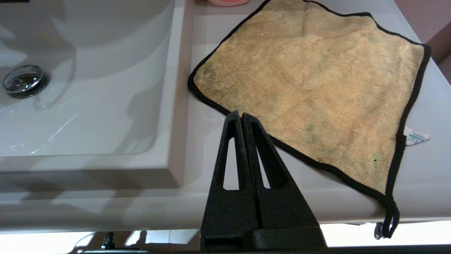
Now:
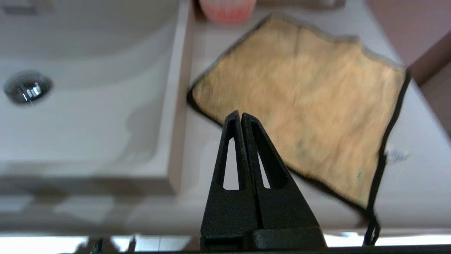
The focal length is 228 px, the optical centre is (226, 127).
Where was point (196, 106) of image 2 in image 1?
[198, 93]
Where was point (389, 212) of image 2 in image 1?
[409, 200]
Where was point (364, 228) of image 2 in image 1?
[381, 217]
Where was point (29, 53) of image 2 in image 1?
[25, 45]
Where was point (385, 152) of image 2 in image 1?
[404, 135]
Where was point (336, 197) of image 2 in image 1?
[349, 185]
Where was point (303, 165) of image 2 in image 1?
[314, 151]
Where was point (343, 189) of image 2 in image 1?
[357, 177]
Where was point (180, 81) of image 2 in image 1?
[179, 68]
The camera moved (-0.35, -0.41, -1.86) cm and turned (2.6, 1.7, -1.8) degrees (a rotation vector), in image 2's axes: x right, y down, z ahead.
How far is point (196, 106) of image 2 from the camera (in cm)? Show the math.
Same point in image 1: (198, 93)
Lens distortion: small
With the camera's turn undone = (198, 93) rotated by (-2.6, -1.7, 1.8) degrees = (192, 102)
Parallax in x = 192 - 196 = -4 px, too small to triangulate
Depth by eye ≈ 33.5 cm
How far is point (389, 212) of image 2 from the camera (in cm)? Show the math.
Same point in image 1: (409, 200)
Lens distortion: small
With the camera's turn undone = (409, 200) rotated by (-2.6, -1.7, 1.8) degrees = (398, 215)
Parallax in x = 398 - 389 = 9 px, too small to triangulate
Depth by eye ≈ 26.5 cm
